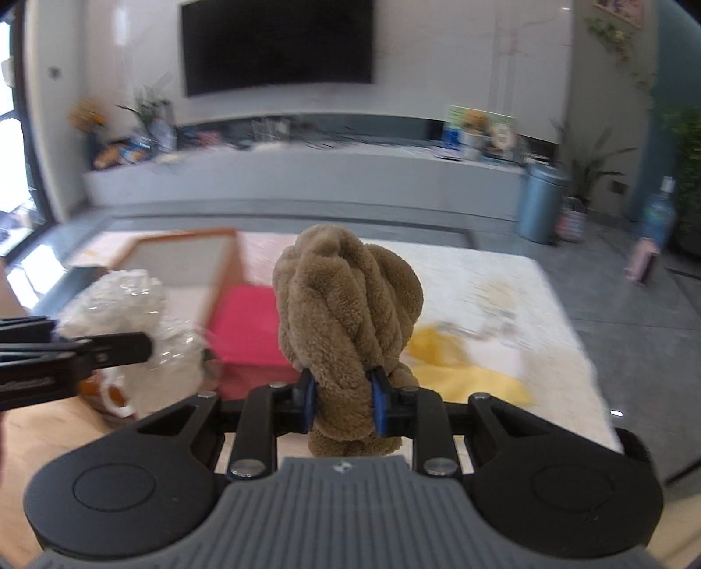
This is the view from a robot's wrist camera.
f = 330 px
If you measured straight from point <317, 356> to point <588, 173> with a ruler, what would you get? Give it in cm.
210.2 centimeters
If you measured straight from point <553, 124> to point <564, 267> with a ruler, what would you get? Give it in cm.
92.7 centimeters
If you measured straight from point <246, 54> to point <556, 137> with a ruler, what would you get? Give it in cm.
190.8 centimeters
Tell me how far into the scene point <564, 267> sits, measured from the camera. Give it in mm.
1354 millimeters
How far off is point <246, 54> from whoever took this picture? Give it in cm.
144.2 centimeters
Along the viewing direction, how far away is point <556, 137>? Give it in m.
1.541 meters
